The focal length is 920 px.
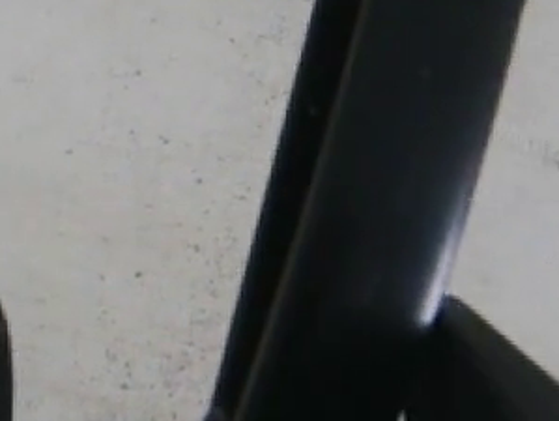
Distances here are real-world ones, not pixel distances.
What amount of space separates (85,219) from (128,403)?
1.45 inches

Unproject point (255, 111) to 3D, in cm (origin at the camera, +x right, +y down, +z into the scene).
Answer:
(-0.5, -2.0, 18.2)

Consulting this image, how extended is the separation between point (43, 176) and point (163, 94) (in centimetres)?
2.8

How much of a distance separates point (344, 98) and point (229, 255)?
0.273 ft

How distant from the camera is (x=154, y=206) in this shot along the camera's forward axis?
0.180 m

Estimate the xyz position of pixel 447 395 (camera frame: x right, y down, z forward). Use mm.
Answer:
(19, 20, 108)

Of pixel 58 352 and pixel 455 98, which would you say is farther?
pixel 58 352

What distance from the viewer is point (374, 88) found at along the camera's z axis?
10.3 cm

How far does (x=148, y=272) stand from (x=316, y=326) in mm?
83

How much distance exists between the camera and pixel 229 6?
178 mm

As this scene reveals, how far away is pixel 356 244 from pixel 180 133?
0.084 metres

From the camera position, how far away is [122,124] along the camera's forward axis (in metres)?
0.177

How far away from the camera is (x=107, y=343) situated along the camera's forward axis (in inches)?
7.12

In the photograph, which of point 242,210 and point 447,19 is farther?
point 242,210

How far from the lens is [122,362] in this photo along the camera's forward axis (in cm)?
18.2

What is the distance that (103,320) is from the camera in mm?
180

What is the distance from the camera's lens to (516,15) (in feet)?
0.341

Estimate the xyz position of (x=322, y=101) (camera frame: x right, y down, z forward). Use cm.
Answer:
(0.6, -1.4, 12.1)

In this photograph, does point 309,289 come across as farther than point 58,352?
No

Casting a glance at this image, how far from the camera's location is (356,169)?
0.337ft
